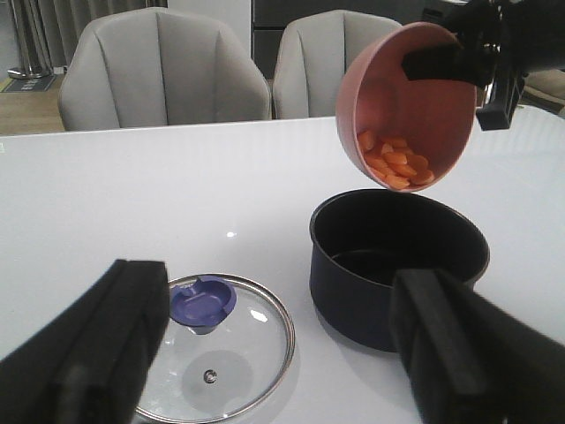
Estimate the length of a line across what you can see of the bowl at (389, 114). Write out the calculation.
Actual size ≈ 13.0 cm
Edge pixels: (378, 40), (434, 182)
Size in the image = sqrt((434 - 378)^2 + (182 - 40)^2) = 153 px
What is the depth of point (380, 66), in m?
0.39
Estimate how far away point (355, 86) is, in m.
0.33
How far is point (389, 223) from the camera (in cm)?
51.8
